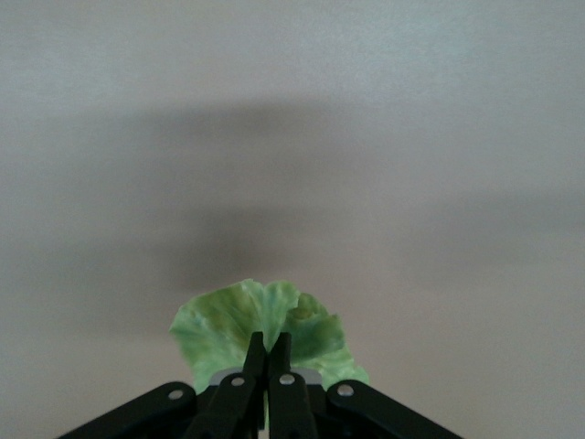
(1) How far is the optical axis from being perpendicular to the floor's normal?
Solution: 68 deg
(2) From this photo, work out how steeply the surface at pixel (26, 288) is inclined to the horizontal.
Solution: 0 deg
